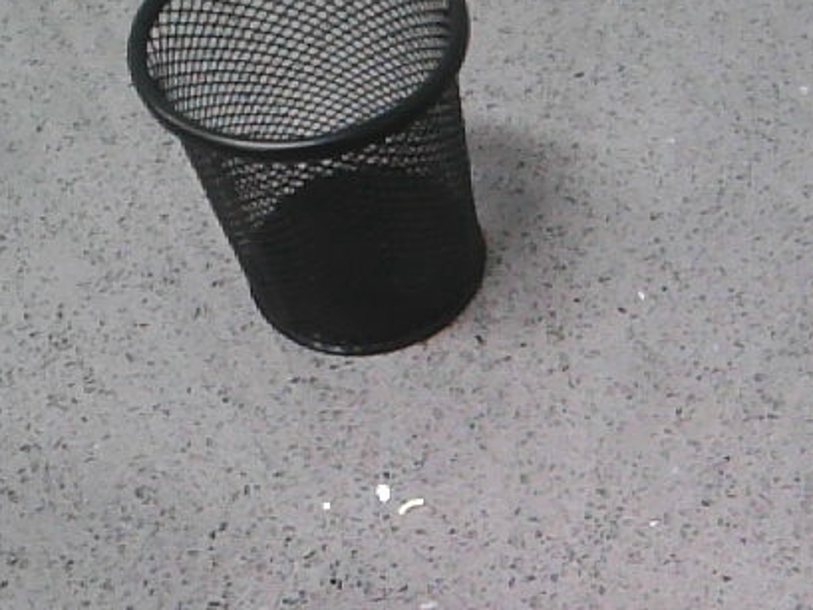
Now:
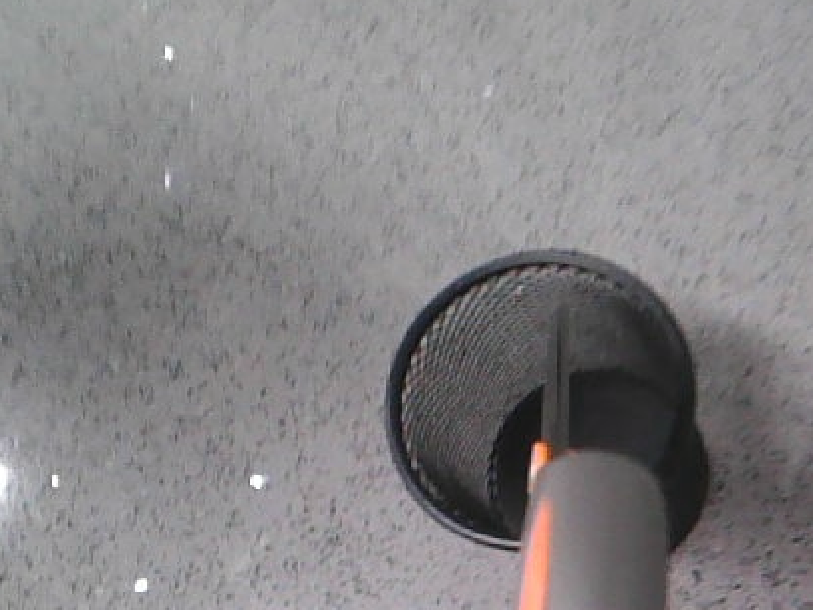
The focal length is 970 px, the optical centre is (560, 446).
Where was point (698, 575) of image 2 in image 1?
[481, 338]
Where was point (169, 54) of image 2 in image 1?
out of view
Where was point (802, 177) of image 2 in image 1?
[556, 18]
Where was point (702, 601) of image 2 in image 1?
[487, 361]
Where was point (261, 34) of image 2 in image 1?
out of view
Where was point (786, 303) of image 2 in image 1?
[550, 110]
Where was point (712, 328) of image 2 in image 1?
[482, 131]
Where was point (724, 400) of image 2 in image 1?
[498, 189]
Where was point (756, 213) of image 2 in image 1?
[516, 44]
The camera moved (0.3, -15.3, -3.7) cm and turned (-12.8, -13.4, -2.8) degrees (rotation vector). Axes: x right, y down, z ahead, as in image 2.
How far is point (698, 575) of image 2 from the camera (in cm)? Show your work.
Match in image 1: (481, 338)
Lens distortion: small
Corrected for the turn = (481, 338) rotated by (12.8, 13.4, 2.8) degrees = (723, 108)
Disparity in y = 108 - 575 = -467 px
Pixels from centre = 108 - 446 = -338 px
Depth = (focal length * move down - pixels from centre * move ahead) / disparity = (970 * (-15.3) - (-338) * (-3.7)) / (-467) = (-14841 - 1250.6) / (-467) = -16091.6 / (-467) = 34.5 cm
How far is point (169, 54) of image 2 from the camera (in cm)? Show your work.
Match in image 1: out of view, so can't triangulate
Depth ≈ 45.9 cm
